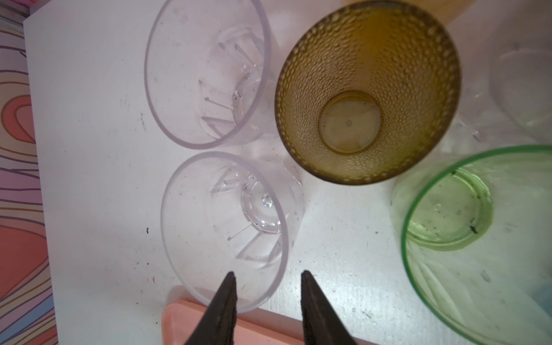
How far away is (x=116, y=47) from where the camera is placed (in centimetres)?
26.3

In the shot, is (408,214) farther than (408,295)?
No

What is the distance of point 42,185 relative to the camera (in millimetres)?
374

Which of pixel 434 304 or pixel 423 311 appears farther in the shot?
pixel 423 311

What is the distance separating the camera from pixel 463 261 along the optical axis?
132 mm

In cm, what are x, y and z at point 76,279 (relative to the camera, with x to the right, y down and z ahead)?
(-34.1, 18.3, 34.8)

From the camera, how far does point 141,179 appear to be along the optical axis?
10.28 inches

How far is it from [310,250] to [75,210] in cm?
39.8

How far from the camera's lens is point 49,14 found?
32.4 centimetres

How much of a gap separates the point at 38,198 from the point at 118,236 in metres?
0.299

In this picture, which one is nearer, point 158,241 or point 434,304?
point 434,304

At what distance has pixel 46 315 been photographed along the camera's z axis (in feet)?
1.394

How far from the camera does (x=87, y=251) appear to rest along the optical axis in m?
0.326

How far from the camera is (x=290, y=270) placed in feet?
0.611

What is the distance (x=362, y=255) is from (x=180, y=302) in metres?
0.220

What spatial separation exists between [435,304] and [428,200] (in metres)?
0.079

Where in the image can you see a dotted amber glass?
[367, 89]

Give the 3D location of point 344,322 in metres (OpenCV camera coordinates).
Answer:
(0.071, 0.124, 0.169)
